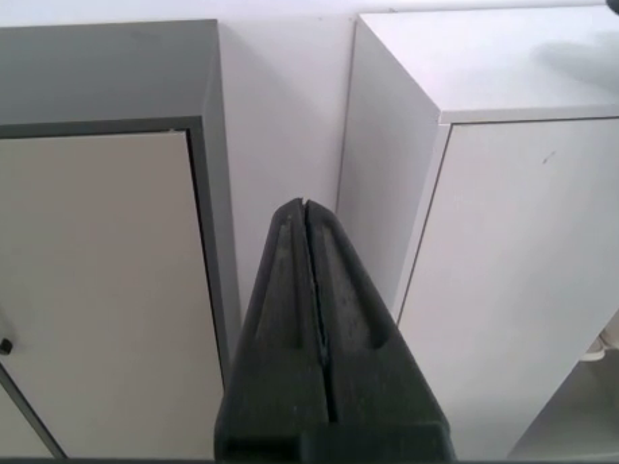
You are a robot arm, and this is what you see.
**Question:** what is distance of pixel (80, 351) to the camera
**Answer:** Its depth is about 0.435 m.

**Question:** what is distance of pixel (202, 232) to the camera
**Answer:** Its depth is about 0.366 m.

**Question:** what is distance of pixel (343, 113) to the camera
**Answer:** Its depth is about 0.584 m.

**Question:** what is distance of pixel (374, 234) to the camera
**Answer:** Its depth is about 0.487 m.

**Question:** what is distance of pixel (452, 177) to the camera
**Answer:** Its depth is about 0.346 m.

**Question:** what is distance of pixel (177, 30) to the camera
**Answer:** Its depth is about 0.458 m.

